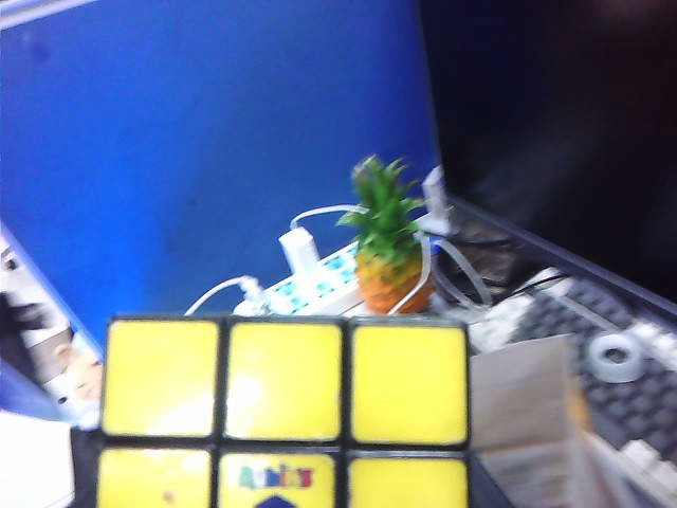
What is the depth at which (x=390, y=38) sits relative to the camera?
2.152 feet

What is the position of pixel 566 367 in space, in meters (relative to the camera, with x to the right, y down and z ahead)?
(0.100, 0.052, 0.218)

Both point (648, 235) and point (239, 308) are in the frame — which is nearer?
point (648, 235)

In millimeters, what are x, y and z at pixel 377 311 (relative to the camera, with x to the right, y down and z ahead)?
(42, 77, 624)

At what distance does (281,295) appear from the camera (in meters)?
0.704

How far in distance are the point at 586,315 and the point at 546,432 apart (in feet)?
1.080

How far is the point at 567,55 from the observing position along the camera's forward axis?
0.312 meters

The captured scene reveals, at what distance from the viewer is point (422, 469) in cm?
7.7

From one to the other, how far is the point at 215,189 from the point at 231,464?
0.589 metres

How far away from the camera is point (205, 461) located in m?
0.074

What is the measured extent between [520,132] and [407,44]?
0.353m

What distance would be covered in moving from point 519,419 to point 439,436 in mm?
181

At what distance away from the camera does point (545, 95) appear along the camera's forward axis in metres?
0.343

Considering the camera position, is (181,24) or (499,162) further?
(181,24)

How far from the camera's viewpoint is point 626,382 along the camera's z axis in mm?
450

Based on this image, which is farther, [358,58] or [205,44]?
[358,58]

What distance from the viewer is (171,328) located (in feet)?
0.254

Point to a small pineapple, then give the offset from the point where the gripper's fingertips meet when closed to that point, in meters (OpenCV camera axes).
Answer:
(385,255), offset (0.058, -0.033, 0.479)
